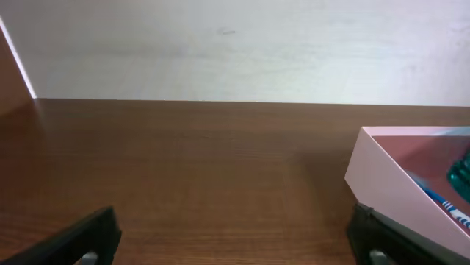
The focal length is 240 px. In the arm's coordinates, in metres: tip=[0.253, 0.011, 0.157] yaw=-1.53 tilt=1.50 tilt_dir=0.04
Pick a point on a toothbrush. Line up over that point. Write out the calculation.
Toothbrush: at (457, 213)
Where the gripper would land: below the picture
Error right in the picture ≈ 0.281 m
Error up in the picture ≈ 0.142 m
Picture right, in the arm's axes = (cos(yaw), sin(yaw)) = (cos(-1.53), sin(-1.53)) = (0.041, -0.999)
Picture up, in the arm's axes = (-sin(yaw), cos(yaw)) = (0.999, 0.041)
Move = error right · picture right + error up · picture up = 0.281 · (0.041, -0.999) + 0.142 · (0.999, 0.041) = (0.153, -0.275) m
New position = tip + move = (0.253, 0.011) + (0.153, -0.275) = (0.406, -0.264) m
Length of the move = √(0.153² + (-0.275)²) = 0.315 m
Already lined up (within 0.02 m)? 0.315 ≥ 0.02, so no
